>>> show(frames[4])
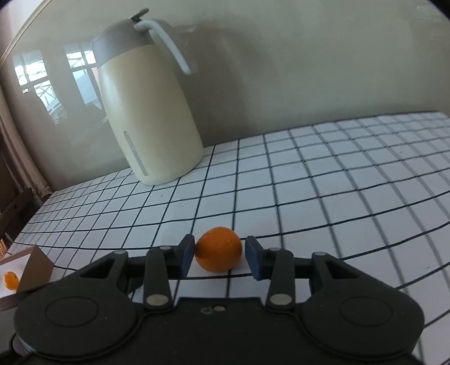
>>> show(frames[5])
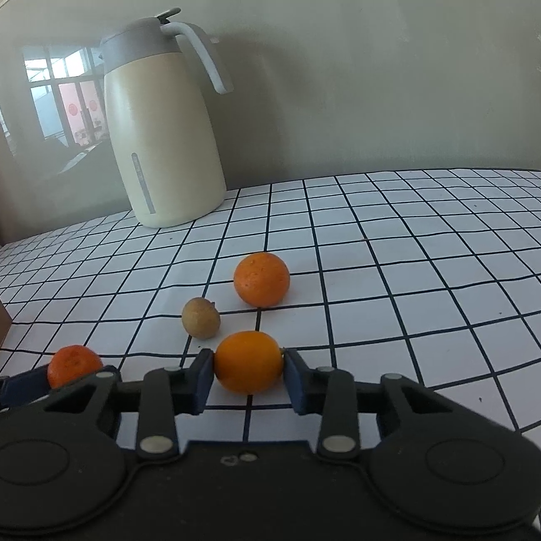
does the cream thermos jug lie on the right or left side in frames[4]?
Left

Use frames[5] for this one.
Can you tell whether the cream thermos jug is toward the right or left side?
Left

